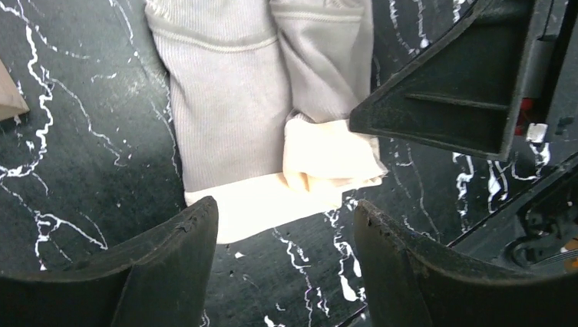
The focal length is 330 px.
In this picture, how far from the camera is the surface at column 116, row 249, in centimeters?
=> The depth is 8.8 cm.
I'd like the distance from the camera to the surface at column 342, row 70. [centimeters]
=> Roughly 21.9 cm from the viewpoint.
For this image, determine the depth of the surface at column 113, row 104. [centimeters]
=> 18.9 cm from the camera.
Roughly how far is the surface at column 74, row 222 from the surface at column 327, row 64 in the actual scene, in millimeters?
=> Straight line: 176 mm.
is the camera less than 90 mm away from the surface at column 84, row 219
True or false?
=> False
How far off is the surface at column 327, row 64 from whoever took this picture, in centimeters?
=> The camera is 21.0 cm from the surface at column 327, row 64.
